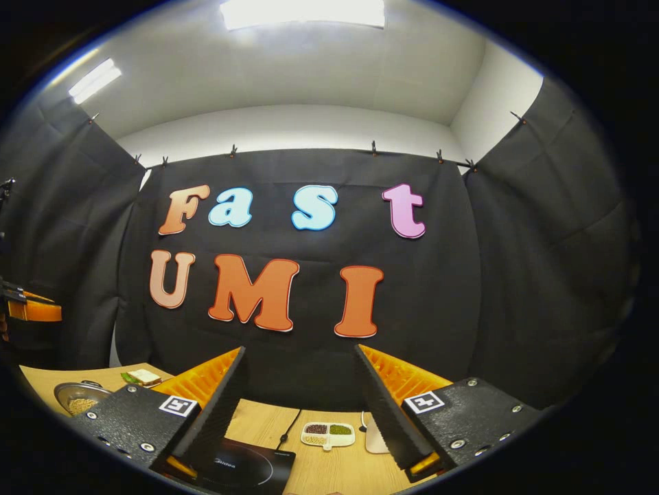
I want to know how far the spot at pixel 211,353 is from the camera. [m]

Depth: 0.703 m.

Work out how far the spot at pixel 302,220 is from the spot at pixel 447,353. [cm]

The distance is about 85.0 cm.

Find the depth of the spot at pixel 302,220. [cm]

Looks like 84.5 cm.

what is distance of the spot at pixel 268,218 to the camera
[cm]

About 85.4 cm.

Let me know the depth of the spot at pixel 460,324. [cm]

The spot at pixel 460,324 sits about 72.2 cm away.

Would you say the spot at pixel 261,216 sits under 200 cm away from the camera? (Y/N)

Y

